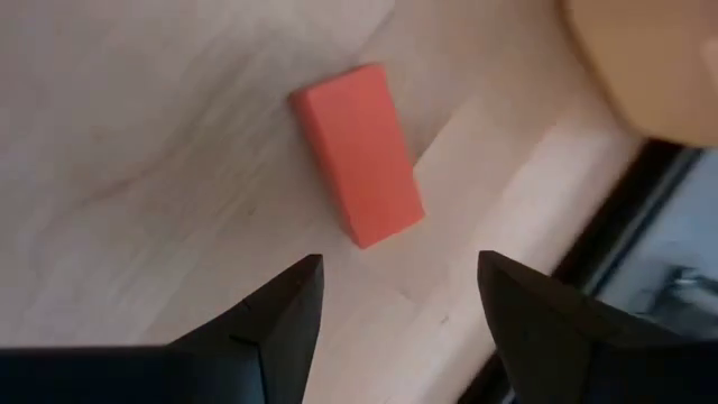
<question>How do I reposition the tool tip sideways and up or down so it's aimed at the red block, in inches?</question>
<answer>left: 0.4 inches, up: 1.1 inches</answer>
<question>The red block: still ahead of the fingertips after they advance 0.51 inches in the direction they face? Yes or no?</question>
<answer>yes</answer>
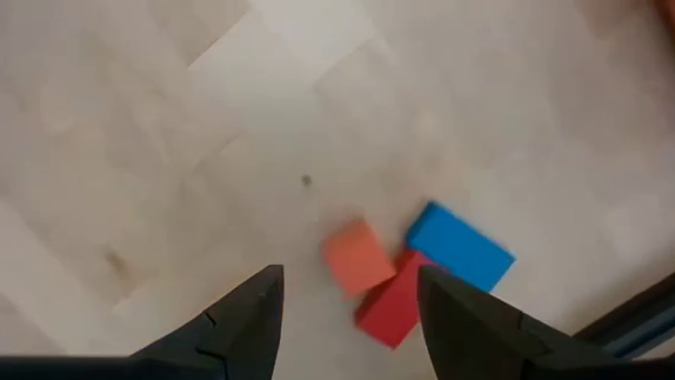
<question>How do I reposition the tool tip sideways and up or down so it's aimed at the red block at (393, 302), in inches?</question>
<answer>right: 1.4 inches, down: 3.0 inches</answer>
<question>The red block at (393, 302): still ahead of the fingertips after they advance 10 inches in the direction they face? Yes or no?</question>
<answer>no</answer>
